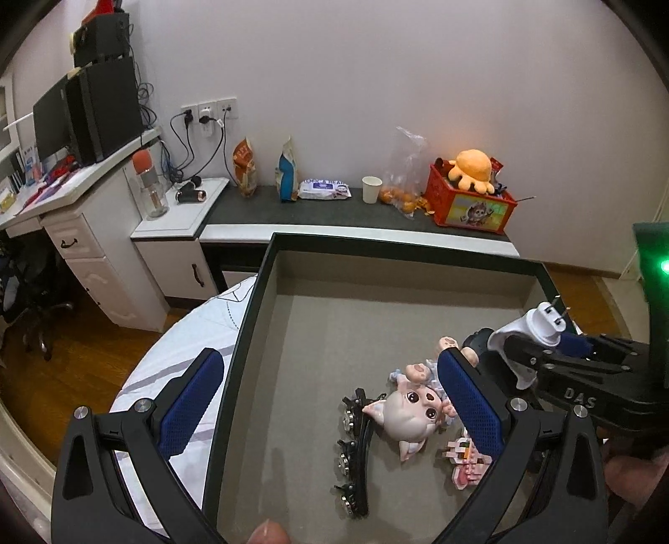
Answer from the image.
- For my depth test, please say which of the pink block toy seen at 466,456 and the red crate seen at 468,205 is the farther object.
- The red crate.
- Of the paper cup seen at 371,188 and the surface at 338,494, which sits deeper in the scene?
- The paper cup seen at 371,188.
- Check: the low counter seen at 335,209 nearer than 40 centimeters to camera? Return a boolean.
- False
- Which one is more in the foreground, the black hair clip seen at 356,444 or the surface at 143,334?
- The black hair clip seen at 356,444.
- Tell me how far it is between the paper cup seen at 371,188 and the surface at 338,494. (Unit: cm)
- 92.8 centimeters.
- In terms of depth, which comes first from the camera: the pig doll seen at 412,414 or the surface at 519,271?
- The pig doll seen at 412,414.
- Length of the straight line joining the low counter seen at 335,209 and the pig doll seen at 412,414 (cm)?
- 83.5 centimeters.
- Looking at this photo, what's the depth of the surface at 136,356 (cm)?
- 87.7 centimeters.
